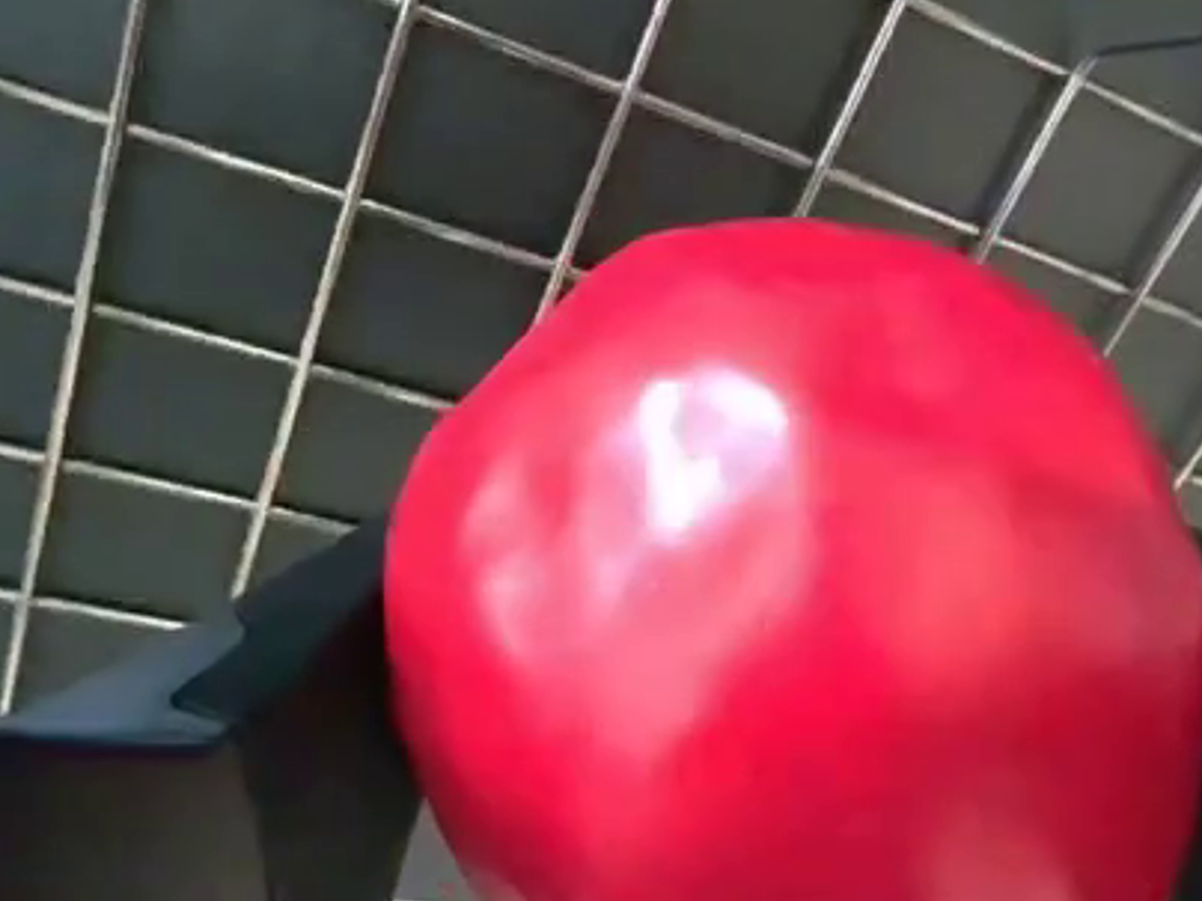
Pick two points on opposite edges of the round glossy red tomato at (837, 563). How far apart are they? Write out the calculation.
Actual size ≈ 6.2 cm
Edges: (391, 563), (1200, 563)
Size in pixels = 1200 - 391 = 809 px
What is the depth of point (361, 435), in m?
0.157
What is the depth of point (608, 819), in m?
0.062
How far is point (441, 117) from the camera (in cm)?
13.5
